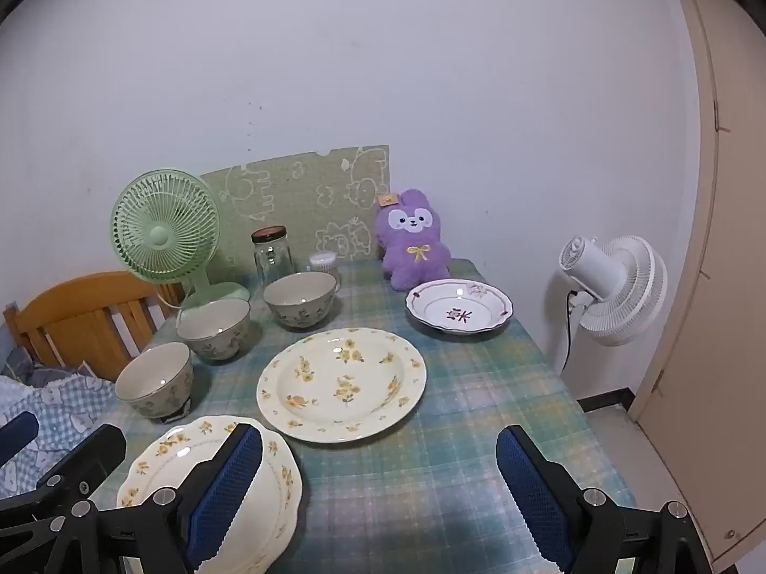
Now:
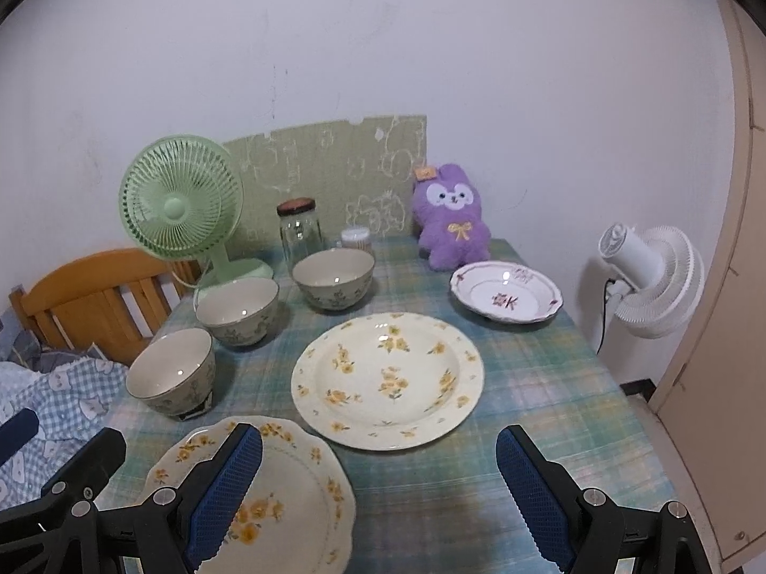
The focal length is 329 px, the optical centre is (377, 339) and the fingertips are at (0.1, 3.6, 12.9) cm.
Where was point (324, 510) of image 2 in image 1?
[278, 493]
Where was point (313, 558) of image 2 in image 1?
[264, 533]
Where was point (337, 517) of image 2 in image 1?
[288, 499]
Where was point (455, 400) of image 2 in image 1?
[397, 401]
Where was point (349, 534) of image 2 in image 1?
[295, 513]
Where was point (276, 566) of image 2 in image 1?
[234, 542]
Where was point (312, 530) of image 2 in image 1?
[267, 511]
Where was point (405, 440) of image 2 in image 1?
[349, 434]
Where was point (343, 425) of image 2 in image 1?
[297, 422]
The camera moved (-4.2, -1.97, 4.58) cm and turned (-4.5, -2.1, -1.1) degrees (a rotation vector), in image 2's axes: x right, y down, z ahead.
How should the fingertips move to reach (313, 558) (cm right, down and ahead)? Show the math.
Match in image 1: (264, 533)
Lens distortion: significant, but it mostly cancels in the depth
Without the rotation = (264, 533) rotated by (4.5, 2.1, 1.1) degrees = (278, 496)
Parallax in y = 496 - 558 = -62 px
Pixels from centre = 496 - 339 = 157 px
Depth = (focal length × move down - pixels from centre × move ahead) / parallax = (329 × (-1.97) - 157 × 4.58) / (-62) = (-648.13 - 719.06) / (-62) = -1367.19 / (-62) = 22.1 cm
Right of the camera ≈ -5.3 cm
Down from the camera ≈ 17.9 cm
From the fingertips = (right, down, depth) - fingertips = (-5.3, 17.9, 22.1) - (0.1, 3.6, 12.9) = (-5.4, 14.3, 9.2) cm
If I closed now, would that point be between the fingertips? no
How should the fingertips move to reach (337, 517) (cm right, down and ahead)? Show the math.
Match in image 1: (288, 499)
Lens distortion: significant, but it mostly cancels in the depth
Without the rotation = (288, 499) rotated by (4.5, 2.1, 1.1) degrees = (301, 465)
Parallax in y = 465 - 517 = -52 px
Pixels from centre = 465 - 339 = 126 px
Depth = (focal length × move down - pixels from centre × move ahead) / parallax = (329 × (-1.97) - 126 × 4.58) / (-52) = (-648.13 - 577.08) / (-52) = -1225.21 / (-52) = 23.6 cm
Right of the camera ≈ -3.2 cm
Down from the camera ≈ 14.4 cm
From the fingertips = (right, down, depth) - fingertips = (-3.2, 14.4, 23.6) - (0.1, 3.6, 12.9) = (-3.3, 10.8, 10.7) cm
If I closed now, would that point be between the fingertips? no
